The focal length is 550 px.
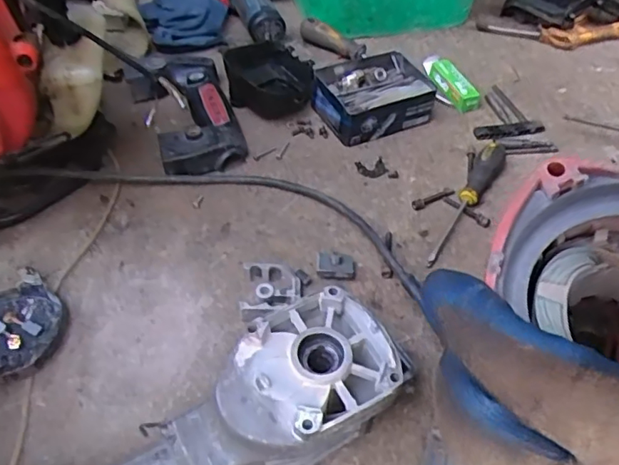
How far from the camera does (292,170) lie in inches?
24.89

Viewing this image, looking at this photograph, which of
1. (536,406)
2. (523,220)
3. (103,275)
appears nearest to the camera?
(536,406)

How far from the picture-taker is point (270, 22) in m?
0.78

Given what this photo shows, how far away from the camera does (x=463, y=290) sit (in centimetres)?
17.4

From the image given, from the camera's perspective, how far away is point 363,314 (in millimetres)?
399

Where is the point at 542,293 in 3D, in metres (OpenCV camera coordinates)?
(0.082, 0.021, 0.195)

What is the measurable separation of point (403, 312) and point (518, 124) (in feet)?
1.06

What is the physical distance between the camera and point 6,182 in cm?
56.3

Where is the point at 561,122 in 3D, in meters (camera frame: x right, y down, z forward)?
(0.317, -0.139, 0.696)

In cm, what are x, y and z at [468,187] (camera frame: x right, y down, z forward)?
(17.8, -5.0, 61.7)

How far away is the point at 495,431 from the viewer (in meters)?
0.16

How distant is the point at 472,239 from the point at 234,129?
11.51 inches

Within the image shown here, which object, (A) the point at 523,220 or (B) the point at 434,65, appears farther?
(B) the point at 434,65

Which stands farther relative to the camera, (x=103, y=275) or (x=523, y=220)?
(x=103, y=275)

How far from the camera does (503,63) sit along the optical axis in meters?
0.79

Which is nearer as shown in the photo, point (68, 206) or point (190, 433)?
point (190, 433)

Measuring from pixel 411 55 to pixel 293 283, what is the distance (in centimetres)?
44.0

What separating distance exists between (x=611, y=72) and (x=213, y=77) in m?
0.57

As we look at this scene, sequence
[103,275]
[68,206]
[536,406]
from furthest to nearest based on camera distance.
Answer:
1. [68,206]
2. [103,275]
3. [536,406]

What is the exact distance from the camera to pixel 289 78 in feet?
2.45

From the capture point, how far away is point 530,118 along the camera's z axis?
2.364 ft

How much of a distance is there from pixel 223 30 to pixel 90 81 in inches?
14.58

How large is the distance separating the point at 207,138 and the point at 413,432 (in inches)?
14.43
